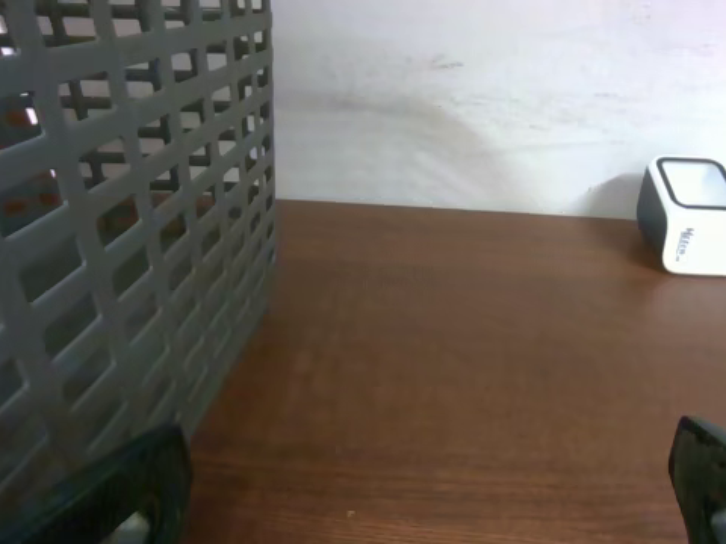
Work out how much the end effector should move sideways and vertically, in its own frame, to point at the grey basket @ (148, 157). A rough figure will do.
12cm left and 3cm up
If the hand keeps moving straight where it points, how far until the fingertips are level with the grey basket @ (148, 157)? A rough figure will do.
about 13cm
